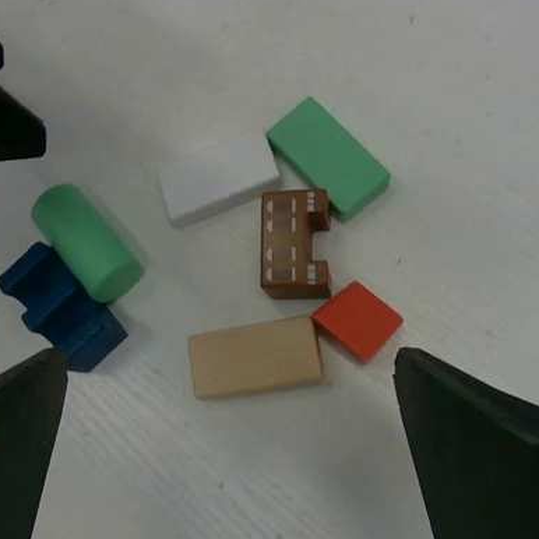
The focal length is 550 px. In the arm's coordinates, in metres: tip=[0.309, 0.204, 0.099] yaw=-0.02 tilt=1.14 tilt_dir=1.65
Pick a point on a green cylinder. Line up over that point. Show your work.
Green cylinder: pixel (69, 221)
Going straight down, the gripper lands at: (286, 378)
Error right in the image ~ -0.095 m
Error up in the image ~ 0.072 m
Image right, in the arm's axes = (cos(yaw), sin(yaw)) = (cos(-0.02), sin(-0.02)) = (1.000, -0.020)
Image up, in the arm's axes = (-sin(yaw), cos(yaw)) = (0.020, 1.000)
Move = error right * image right + error up * image up = -0.095 * (1.000, -0.020) + 0.072 * (0.020, 1.000) = (-0.094, 0.074) m
New position = tip + move = (0.309, 0.204) + (-0.094, 0.074) = (0.215, 0.278) m
Distance to move = sqrt((-0.094)**2 + 0.074**2) = 0.120 m
Lined up to begin with (within 0.02 m)? 0.120 >= 0.02, so no
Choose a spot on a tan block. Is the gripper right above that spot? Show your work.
Tan block: pixel (264, 356)
Going straight down, the gripper lands at: (286, 378)
Error right in the image ~ -0.009 m
Error up in the image ~ 0.009 m
Image right, in the arm's axes = (cos(yaw), sin(yaw)) = (cos(-0.02), sin(-0.02)) = (1.000, -0.020)
Image up, in the arm's axes = (-sin(yaw), cos(yaw)) = (0.020, 1.000)
Move = error right * image right + error up * image up = -0.009 * (1.000, -0.020) + 0.009 * (0.020, 1.000) = (-0.009, 0.009) m
New position = tip + move = (0.309, 0.204) + (-0.009, 0.009) = (0.300, 0.213) m
Distance to move = sqrt((-0.009)**2 + 0.009**2) = 0.013 m
Lined up (within 0.02 m)? 0.013 < 0.02, so yes
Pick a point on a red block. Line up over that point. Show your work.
Red block: pixel (355, 316)
Going straight down, the gripper lands at: (286, 378)
Error right in the image ~ 0.032 m
Error up in the image ~ 0.025 m
Image right, in the arm's axes = (cos(yaw), sin(yaw)) = (cos(-0.02), sin(-0.02)) = (1.000, -0.020)
Image up, in the arm's axes = (-sin(yaw), cos(yaw)) = (0.020, 1.000)
Move = error right * image right + error up * image up = 0.032 * (1.000, -0.020) + 0.025 * (0.020, 1.000) = (0.033, 0.024) m
New position = tip + move = (0.309, 0.204) + (0.033, 0.024) = (0.342, 0.228) m
Distance to move = sqrt(0.033**2 + 0.024**2) = 0.041 m
Lined up to begin with (within 0.02 m)? 0.041 >= 0.02, so no
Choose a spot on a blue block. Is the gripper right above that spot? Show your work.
Blue block: pixel (78, 326)
Going straight down, the gripper lands at: (286, 378)
Error right in the image ~ -0.094 m
Error up in the image ~ 0.024 m
Image right, in the arm's axes = (cos(yaw), sin(yaw)) = (cos(-0.02), sin(-0.02)) = (1.000, -0.020)
Image up, in the arm's axes = (-sin(yaw), cos(yaw)) = (0.020, 1.000)
Move = error right * image right + error up * image up = -0.094 * (1.000, -0.020) + 0.024 * (0.020, 1.000) = (-0.094, 0.026) m
New position = tip + move = (0.309, 0.204) + (-0.094, 0.026) = (0.215, 0.230) m
Distance to move = sqrt((-0.094)**2 + 0.026**2) = 0.098 m
Lined up (within 0.02 m)? 0.098 >= 0.02, so no
